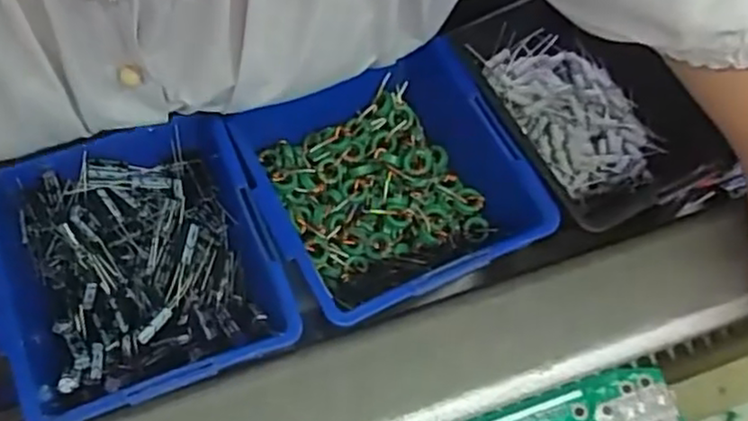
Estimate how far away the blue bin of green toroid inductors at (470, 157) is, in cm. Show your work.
Edge pixels: (272, 234), (501, 126)
Physical size ≈ 12.6 cm
Size in the image = √((501 - 272)² + (234 - 126)²) = 253 px
Focal length ≈ 690 px
Depth = focal length · physical size / size in the image = 690 · 12.6 / 253 = 34.4 cm
